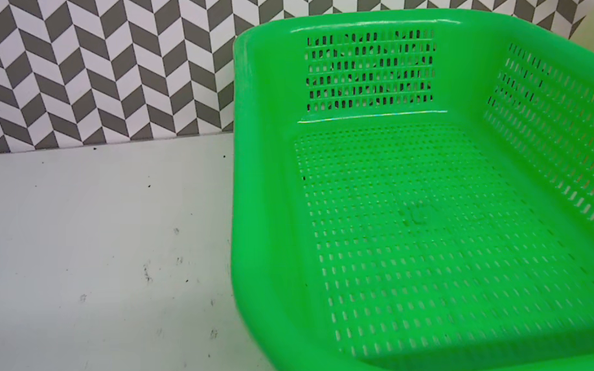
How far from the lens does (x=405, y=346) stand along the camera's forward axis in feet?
0.831

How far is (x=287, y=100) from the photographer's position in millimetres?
407

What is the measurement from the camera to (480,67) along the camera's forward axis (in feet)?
1.348

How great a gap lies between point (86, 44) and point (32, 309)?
0.245m

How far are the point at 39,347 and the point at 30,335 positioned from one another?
1.2cm

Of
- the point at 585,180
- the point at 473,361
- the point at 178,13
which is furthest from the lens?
the point at 178,13

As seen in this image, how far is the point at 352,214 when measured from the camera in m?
0.338

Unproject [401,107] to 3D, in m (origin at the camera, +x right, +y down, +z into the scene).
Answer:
(0.105, -0.074, 0.437)

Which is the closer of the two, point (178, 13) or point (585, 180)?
point (585, 180)

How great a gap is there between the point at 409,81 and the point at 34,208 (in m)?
0.355

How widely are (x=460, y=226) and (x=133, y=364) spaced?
0.235m

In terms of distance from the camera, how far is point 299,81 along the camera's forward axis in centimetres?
40.0

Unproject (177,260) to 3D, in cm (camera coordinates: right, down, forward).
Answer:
(-8.5, 5.0, 30.8)

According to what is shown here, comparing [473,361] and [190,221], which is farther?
[190,221]

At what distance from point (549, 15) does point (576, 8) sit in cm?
3.0

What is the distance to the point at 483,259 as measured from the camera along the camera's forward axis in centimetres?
30.3

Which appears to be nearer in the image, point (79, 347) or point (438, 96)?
point (79, 347)

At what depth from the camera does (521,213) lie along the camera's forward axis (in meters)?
0.336

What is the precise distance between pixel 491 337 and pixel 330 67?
0.807ft

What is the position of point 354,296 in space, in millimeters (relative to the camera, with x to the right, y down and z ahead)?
(36, 65, 280)

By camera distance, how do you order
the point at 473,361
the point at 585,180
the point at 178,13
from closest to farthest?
the point at 473,361, the point at 585,180, the point at 178,13

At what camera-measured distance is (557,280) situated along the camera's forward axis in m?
0.289

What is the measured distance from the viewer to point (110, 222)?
342 mm
